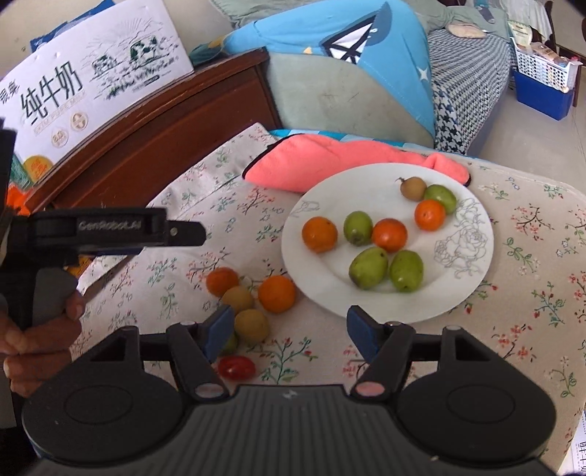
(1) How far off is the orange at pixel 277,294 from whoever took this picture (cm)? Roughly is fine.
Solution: Its depth is about 22 centimetres.
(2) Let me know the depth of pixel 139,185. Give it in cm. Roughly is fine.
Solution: 38 centimetres or so.
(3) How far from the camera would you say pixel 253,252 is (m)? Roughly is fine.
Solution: The depth is 0.29 metres.
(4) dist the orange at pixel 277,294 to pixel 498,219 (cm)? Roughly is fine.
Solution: Estimated: 24 centimetres.
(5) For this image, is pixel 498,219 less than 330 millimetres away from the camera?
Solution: yes
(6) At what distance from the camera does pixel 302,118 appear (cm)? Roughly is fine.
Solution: 50 centimetres, roughly.
